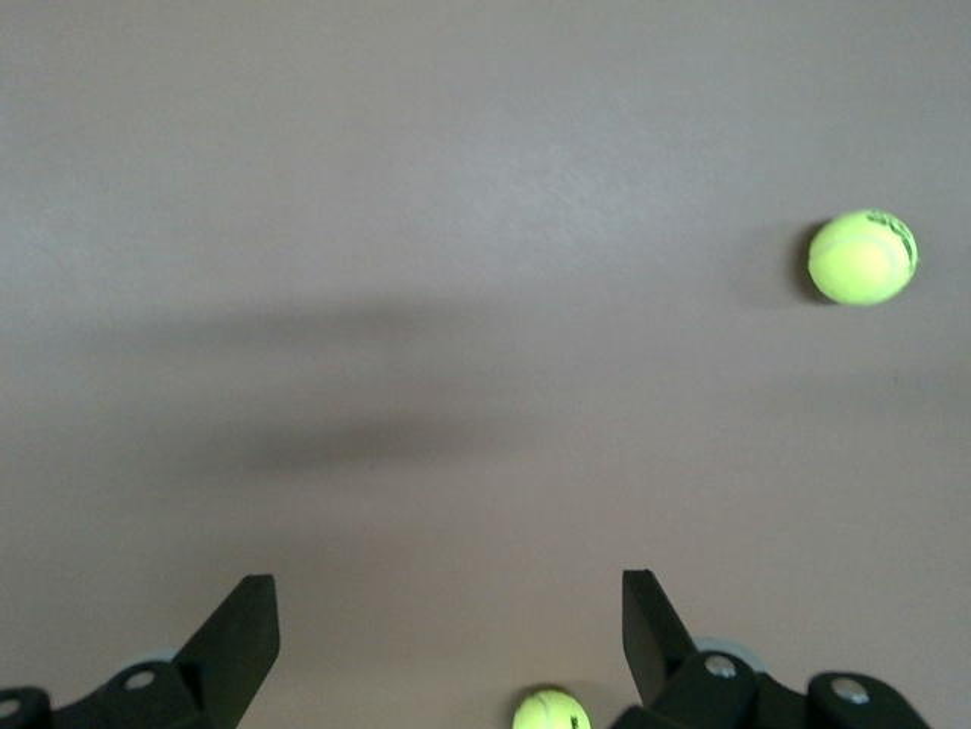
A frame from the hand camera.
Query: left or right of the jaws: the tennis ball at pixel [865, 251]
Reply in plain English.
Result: right
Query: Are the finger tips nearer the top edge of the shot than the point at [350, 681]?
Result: Yes.
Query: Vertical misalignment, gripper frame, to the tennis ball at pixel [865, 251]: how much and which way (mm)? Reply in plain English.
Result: You need 111 mm up.
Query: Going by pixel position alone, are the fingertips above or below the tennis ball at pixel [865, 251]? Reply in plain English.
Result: The fingertips appear below the tennis ball at pixel [865, 251] in the picture.
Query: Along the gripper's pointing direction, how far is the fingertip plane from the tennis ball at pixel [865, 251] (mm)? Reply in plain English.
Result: Around 246 mm forward.
